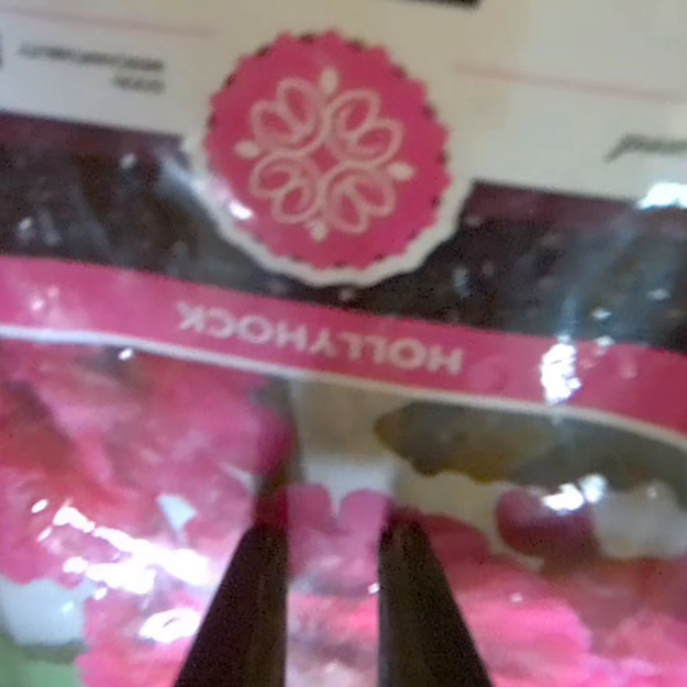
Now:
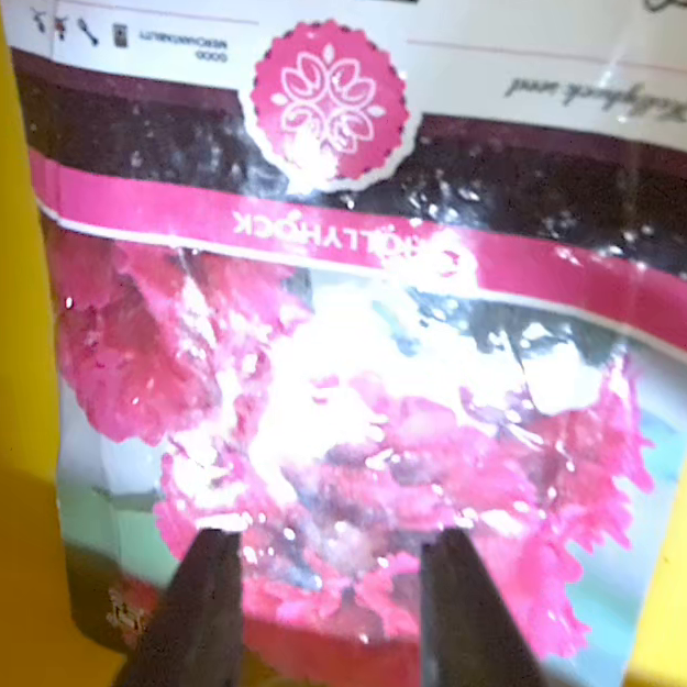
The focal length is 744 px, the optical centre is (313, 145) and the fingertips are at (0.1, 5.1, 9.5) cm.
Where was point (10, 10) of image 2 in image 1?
out of view
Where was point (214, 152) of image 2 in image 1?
[146, 223]
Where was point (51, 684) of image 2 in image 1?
out of view
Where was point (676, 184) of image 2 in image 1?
out of view
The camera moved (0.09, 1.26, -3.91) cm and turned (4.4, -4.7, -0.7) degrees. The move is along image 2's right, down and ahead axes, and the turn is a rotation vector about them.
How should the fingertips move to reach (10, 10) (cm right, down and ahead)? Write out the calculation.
In image 1: out of view, so can't triangulate
Estimated depth ≈ 11.7 cm
Right of the camera = (x - centre x) * depth / focal length = (10 - 313) * 11.7 / 744 = -4.8 cm
Down from the camera = (y - centre y) * depth / focal length = (10 - 145) * 11.7 / 744 = -2.1 cm
From the fingertips = (right, down, depth) - fingertips = (-4.8, -2.1, 11.7) - (0.1, 5.1, 9.5) = (-4.9, -7.2, 2.2) cm
If I closed now, would that point be between the fingertips? no
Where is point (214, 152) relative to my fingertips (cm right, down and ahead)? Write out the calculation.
In image 1: (146, 223)
Lens distortion: small
Without the rotation = (146, 223) rotated by (-4.4, 4.7, 0.7) degrees = (206, 278)
Shift in y = 278 - 152 = 126 px
Pixels from centre = 278 - 145 = 133 px
Depth = (focal length * move down - pixels from centre * move ahead) / shift = (744 * 1.26 - 133 * (-3.91)) / 126 = (937.44 - (-520.03)) / 126 = 1457.47 / 126 = 11.6 cm
Right of the camera = (x - centre x) * depth / focal length = (214 - 313) * 11.6 / 744 = -1.5 cm
Down from the camera = (y - centre y) * depth / focal length = (152 - 145) * 11.6 / 744 = 0.1 cm
From the fingertips = (right, down, depth) - fingertips = (-1.5, 0.1, 11.6) - (0.1, 5.1, 9.5) = (-1.6, -5.0, 2.1) cm
If I closed now, would that point be between the fingertips? no
